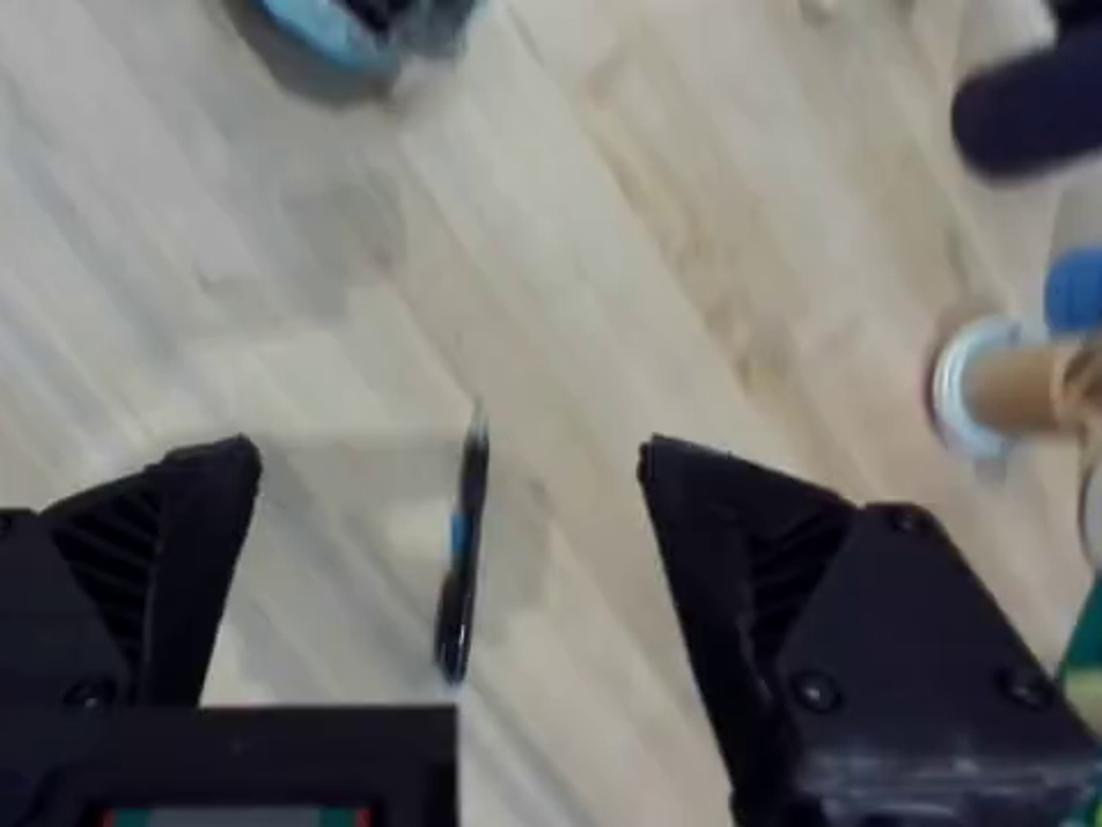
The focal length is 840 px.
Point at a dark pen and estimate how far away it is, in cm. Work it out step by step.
Position in the image: (458, 596)
Edge pixels: (450, 681), (475, 411)
Size in pixels = √((475 − 450)² + (681 − 411)²) = 271 px
True size ≈ 13.8 cm
Depth = focal length × true size ÷ size in pixels = 840 × 13.8 ÷ 271 = 42.8 cm
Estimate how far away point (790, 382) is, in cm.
48.3
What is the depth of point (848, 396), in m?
0.49
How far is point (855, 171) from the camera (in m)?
0.49
